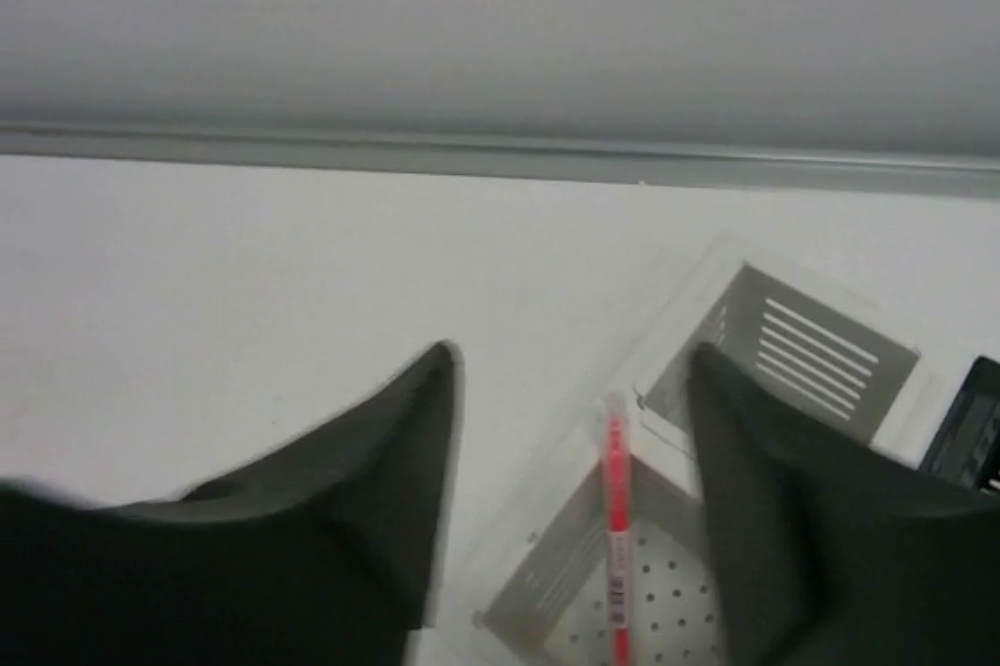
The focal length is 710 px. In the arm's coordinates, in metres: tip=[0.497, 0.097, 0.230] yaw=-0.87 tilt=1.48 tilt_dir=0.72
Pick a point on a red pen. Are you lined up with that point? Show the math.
Red pen: at (618, 469)
Where the gripper would land if lowered vertically: (632, 529)
Error right in the image ≈ -0.002 m
Error up in the image ≈ 0.015 m
Image right, in the arm's axes = (cos(yaw), sin(yaw)) = (cos(-0.87), sin(-0.87)) = (0.645, -0.764)
Image up, in the arm's axes = (-sin(yaw), cos(yaw)) = (0.764, 0.645)
Move = error right × image right + error up × image up = -0.002 × (0.645, -0.764) + 0.015 × (0.764, 0.645) = (0.010, 0.011) m
Goal = tip + move = (0.497, 0.097) + (0.010, 0.011) = (0.507, 0.108) m
Distance to move = √(0.010² + 0.011²) = 0.015 m
Lined up (within 0.02 m)? 0.015 < 0.02, so yes
